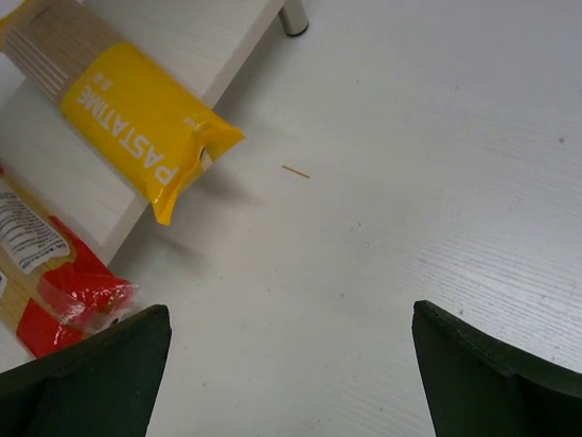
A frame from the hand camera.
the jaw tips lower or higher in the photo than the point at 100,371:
higher
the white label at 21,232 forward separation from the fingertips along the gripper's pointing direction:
12 centimeters
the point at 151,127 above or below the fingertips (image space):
above
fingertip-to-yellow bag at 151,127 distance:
21 centimeters
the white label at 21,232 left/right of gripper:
left
